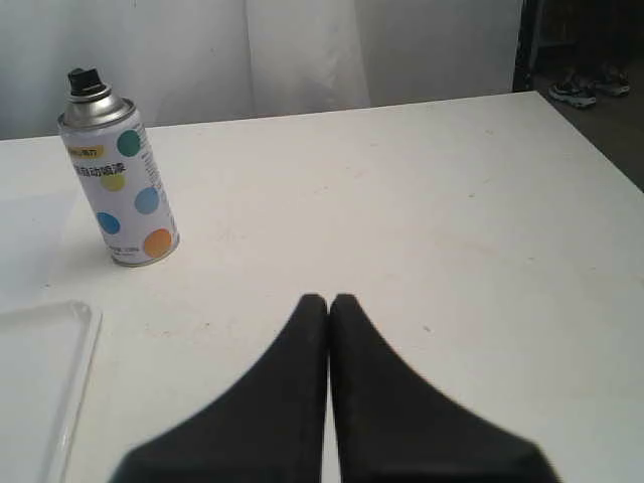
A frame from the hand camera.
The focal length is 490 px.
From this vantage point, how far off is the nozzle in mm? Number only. 371
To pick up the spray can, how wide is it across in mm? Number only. 60
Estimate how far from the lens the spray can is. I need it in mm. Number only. 400
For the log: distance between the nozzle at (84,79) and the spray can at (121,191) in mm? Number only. 88
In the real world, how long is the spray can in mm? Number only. 171
